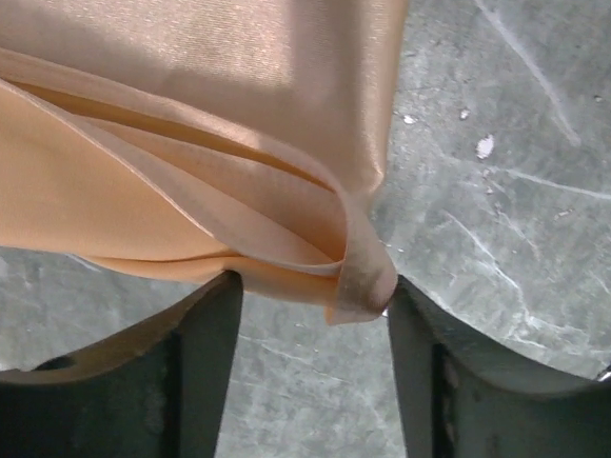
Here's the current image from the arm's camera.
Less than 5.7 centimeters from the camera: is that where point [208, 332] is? No
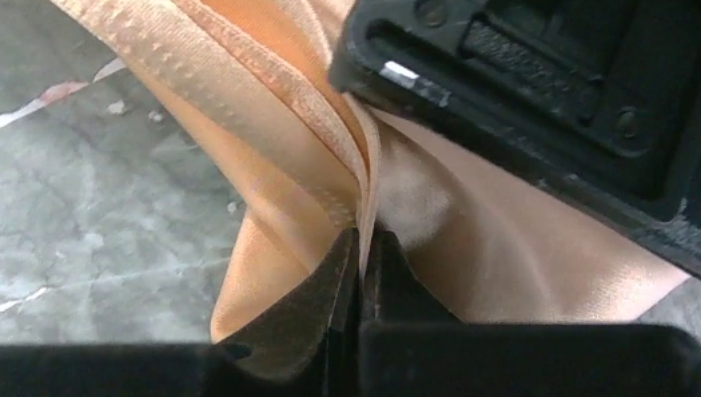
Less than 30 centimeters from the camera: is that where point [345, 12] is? Yes
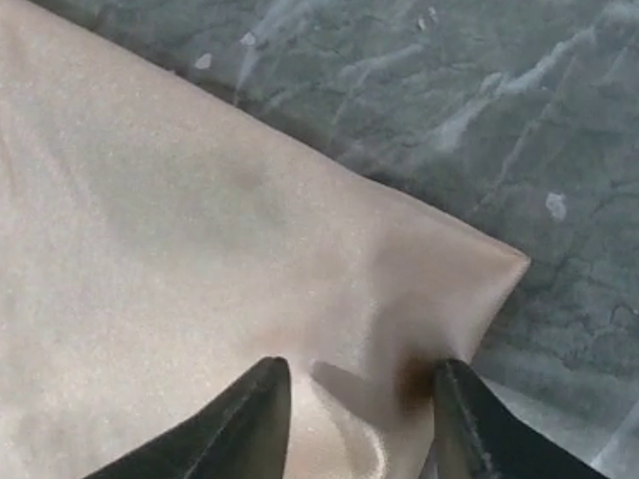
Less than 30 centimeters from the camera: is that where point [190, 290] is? Yes
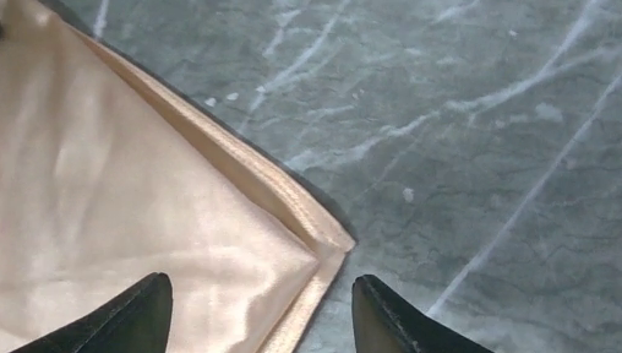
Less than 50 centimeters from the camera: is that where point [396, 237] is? Yes
